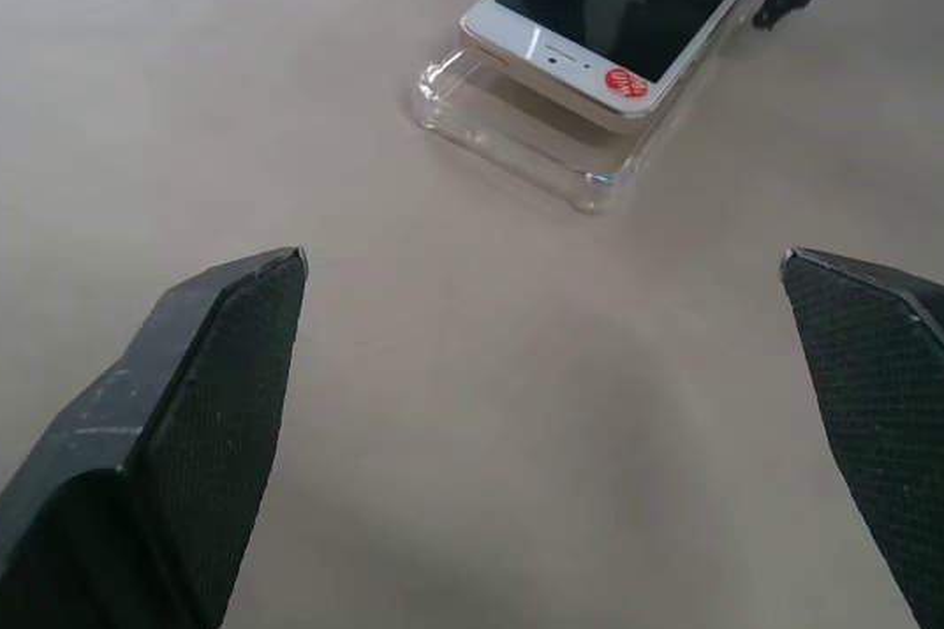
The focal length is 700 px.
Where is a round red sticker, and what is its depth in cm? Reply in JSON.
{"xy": [624, 83], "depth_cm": 16.1}
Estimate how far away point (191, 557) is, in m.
0.06
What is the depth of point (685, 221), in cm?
15.2
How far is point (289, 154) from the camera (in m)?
0.14
